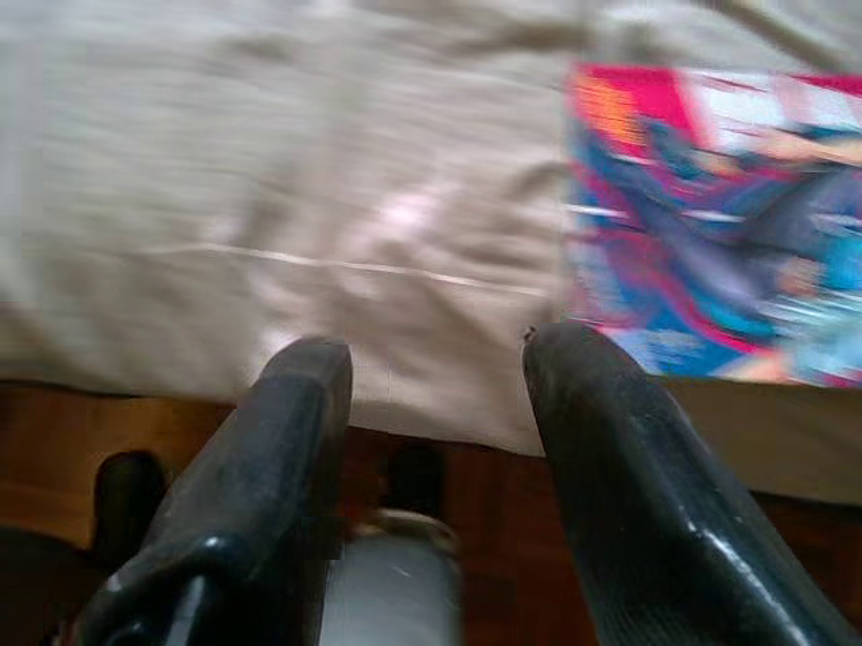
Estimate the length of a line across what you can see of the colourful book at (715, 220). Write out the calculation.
Actual size: about 13.8 cm
Endpoints: (715, 72), (715, 377)
Size in the image = 377 - 72 = 305 px
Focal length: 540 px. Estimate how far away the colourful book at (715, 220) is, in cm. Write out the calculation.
Depth = focal length * actual size / size in the image = 540 * 13.8 / 305 = 24.4 cm
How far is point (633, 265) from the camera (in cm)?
24.1
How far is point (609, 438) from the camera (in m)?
0.066
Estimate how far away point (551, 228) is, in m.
0.250
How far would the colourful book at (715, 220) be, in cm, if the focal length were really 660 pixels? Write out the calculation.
Depth = focal length * actual size / size in the image = 660 * 13.8 / 305 = 29.9 cm
